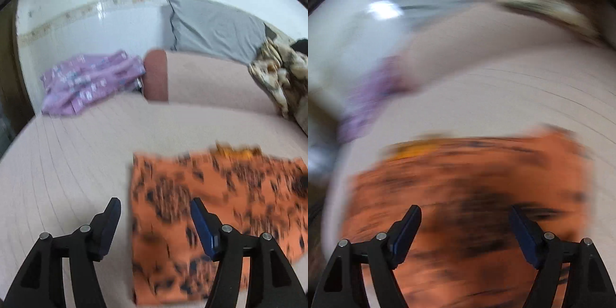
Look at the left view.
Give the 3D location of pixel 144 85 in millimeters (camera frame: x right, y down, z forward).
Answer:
(-40, -304, 591)

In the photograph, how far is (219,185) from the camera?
9.37 inches

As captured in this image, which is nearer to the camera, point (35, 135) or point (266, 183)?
point (266, 183)

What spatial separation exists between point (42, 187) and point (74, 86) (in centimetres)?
42.0

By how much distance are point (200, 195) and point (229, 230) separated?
0.525 feet

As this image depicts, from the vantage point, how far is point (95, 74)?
0.504m

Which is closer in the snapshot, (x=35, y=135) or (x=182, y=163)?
(x=182, y=163)

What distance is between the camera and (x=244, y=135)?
404 millimetres

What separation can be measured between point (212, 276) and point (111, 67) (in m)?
0.746

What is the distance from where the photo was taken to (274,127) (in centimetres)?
47.2

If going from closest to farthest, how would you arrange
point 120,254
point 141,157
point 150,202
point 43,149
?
point 120,254 → point 150,202 → point 141,157 → point 43,149

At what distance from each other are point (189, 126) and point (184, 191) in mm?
252

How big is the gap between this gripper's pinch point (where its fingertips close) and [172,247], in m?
0.088

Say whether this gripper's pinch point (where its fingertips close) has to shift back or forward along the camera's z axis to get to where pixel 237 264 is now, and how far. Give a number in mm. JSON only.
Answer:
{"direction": "back", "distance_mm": 86}

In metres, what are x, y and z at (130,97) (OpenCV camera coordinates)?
(-0.101, -0.241, 0.584)

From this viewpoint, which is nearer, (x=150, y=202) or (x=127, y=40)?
(x=150, y=202)

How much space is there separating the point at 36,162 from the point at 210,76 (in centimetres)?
70.5

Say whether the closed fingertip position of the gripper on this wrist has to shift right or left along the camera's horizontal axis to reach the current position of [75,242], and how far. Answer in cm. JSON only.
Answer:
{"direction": "left", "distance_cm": 4.2}

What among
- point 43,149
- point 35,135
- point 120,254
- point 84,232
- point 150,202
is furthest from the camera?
point 35,135

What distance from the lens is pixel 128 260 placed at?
160 millimetres

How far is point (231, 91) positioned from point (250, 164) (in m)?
0.422

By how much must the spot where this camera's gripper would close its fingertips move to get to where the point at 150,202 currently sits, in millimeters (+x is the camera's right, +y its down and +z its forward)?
(-5, 32, 84)

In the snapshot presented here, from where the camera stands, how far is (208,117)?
1.594ft

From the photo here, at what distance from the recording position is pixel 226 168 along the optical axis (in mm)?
270

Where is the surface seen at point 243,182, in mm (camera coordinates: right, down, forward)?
(175, 53, 242)

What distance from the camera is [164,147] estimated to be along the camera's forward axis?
348 millimetres

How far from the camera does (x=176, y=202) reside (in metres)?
0.213
